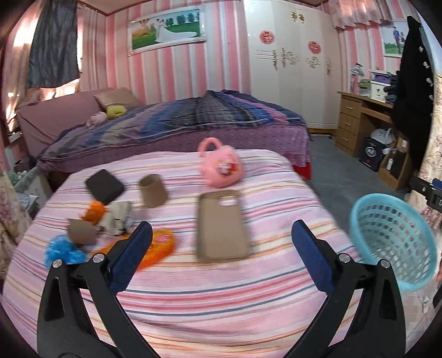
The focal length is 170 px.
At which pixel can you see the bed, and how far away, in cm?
(221, 289), 16.7 cm

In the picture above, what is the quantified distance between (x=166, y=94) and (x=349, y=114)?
105.28 inches

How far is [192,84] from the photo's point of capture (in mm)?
2452

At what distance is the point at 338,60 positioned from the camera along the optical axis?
1.732 m

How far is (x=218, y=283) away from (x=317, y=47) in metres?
2.886

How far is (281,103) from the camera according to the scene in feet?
6.911

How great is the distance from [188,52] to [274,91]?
4.930ft

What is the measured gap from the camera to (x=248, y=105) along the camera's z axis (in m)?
1.175

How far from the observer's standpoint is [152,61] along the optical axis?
2167 mm

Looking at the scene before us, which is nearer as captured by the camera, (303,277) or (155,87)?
(303,277)

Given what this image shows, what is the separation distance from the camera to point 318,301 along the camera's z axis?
0.423ft

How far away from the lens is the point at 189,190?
1.132ft

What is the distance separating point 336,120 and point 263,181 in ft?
8.967

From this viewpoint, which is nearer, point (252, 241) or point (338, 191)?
point (252, 241)

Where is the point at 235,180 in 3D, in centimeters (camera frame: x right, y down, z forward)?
(3.1, 1.0, 34.1)

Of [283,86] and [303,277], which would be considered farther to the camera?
[283,86]

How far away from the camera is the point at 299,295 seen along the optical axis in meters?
0.144

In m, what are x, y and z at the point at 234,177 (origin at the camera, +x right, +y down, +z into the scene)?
(0.027, 0.004, 0.331)
